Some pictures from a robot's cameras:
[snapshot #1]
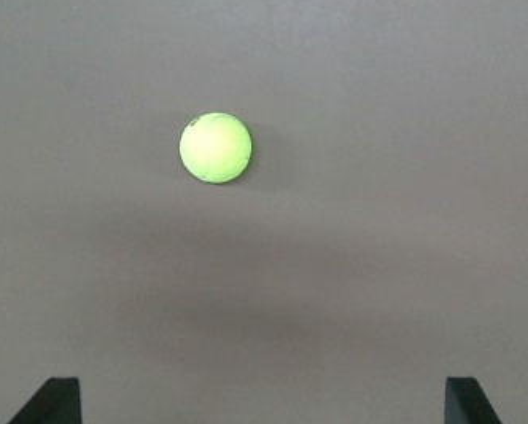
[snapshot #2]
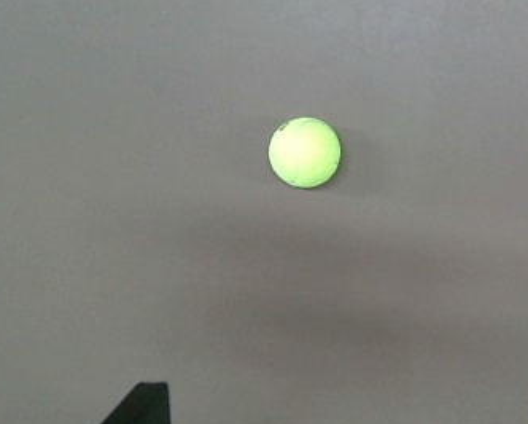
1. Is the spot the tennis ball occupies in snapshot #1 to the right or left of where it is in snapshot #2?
left
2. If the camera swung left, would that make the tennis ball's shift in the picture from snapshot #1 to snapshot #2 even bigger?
yes
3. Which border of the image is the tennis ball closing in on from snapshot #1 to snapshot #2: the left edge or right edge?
right edge
